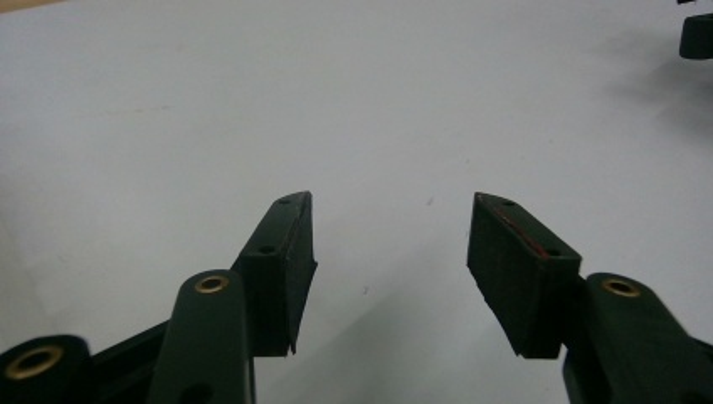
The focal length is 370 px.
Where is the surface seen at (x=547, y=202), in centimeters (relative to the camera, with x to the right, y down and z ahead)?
(8.9, 0.0, 17.0)

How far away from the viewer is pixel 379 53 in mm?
254

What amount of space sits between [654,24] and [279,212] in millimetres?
381

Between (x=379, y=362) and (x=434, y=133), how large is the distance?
125mm

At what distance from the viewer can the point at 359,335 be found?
0.126m

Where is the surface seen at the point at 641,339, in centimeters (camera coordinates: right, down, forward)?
(4.3, 2.1, 5.5)

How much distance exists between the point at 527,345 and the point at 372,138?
13.7 centimetres

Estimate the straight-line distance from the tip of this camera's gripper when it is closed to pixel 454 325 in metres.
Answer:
0.047

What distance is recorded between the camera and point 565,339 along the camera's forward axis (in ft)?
0.234

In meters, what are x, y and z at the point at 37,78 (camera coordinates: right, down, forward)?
(-0.191, -0.074, 0.217)

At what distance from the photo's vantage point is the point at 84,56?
0.236 meters

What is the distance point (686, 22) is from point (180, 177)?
28.0cm

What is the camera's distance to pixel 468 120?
0.684 feet

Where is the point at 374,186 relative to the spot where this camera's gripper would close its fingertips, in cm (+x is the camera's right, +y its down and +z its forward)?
(-0.1, -1.5, 5.8)

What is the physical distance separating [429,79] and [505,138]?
0.066 m

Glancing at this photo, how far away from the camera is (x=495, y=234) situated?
0.088 meters

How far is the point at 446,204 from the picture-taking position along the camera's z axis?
0.546ft

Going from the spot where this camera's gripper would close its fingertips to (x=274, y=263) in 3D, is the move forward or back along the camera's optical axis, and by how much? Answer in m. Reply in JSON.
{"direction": "back", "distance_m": 0.041}

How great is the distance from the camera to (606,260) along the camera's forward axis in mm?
150

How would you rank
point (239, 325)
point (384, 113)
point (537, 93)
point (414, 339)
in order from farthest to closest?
point (537, 93), point (384, 113), point (414, 339), point (239, 325)

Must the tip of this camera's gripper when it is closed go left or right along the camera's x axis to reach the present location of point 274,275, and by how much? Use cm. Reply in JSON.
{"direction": "left", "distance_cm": 2.6}

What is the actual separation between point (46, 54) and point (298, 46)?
162 millimetres

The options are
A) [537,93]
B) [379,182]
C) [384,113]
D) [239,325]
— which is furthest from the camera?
[537,93]

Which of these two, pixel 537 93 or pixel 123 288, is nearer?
pixel 123 288

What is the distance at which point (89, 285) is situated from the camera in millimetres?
134

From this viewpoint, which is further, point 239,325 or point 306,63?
point 306,63

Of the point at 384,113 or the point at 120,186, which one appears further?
the point at 384,113
